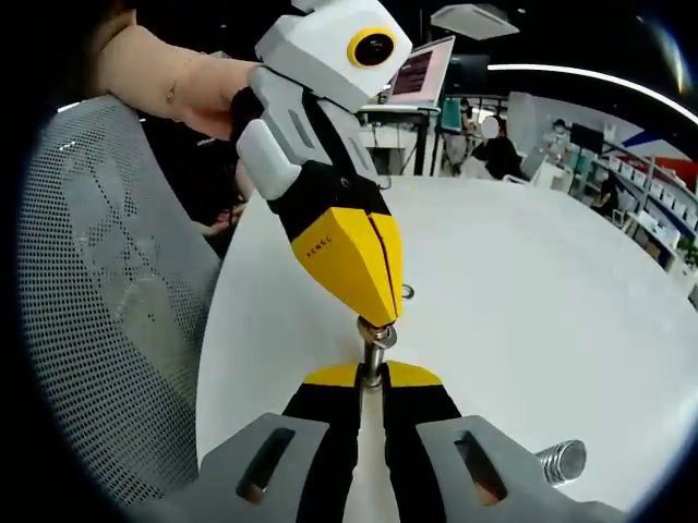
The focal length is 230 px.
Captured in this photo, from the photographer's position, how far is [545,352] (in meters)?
0.14

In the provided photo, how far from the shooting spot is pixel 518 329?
6.45 inches

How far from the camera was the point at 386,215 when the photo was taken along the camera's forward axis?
115 millimetres

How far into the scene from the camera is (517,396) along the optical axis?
114mm

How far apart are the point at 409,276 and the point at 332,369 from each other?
0.473ft

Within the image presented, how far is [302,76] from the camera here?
0.09 meters

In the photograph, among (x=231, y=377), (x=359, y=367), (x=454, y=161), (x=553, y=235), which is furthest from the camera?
(x=454, y=161)

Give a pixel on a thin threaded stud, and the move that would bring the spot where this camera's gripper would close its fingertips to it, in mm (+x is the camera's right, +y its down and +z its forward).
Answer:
(374, 355), offset (-7, -8, -22)

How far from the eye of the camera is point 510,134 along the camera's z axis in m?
3.93

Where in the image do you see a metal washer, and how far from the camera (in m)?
[375, 330], 0.094 m

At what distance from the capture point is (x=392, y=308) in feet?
0.29

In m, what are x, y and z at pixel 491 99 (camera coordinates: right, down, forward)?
(3.029, -3.865, 3.918)

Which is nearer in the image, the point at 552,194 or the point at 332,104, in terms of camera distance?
the point at 332,104

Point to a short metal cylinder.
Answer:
[562, 462]

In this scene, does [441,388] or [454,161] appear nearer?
[441,388]

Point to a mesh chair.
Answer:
(98, 306)

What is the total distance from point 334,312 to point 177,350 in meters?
0.14

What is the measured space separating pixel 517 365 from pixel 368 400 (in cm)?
11.6

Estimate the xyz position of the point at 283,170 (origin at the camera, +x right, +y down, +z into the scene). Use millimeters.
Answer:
(-30, -32, 75)

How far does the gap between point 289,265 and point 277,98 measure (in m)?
0.17

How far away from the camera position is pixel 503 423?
0.326 feet
